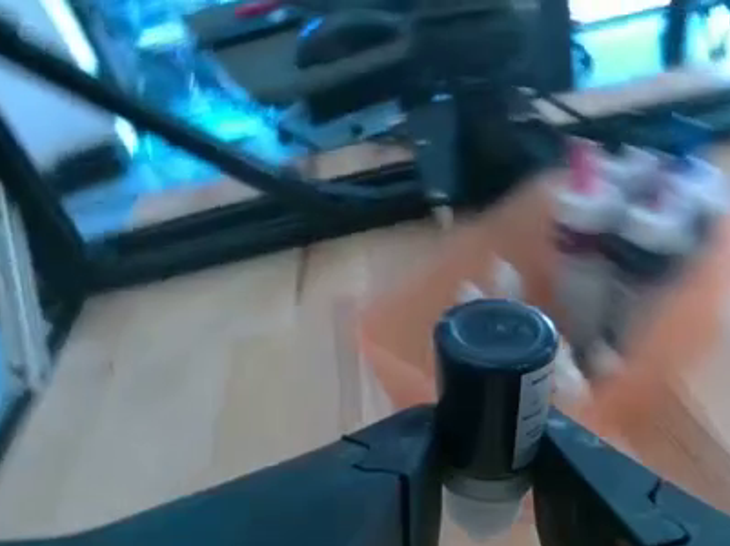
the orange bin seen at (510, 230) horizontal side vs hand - Right.
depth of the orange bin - 323 mm.
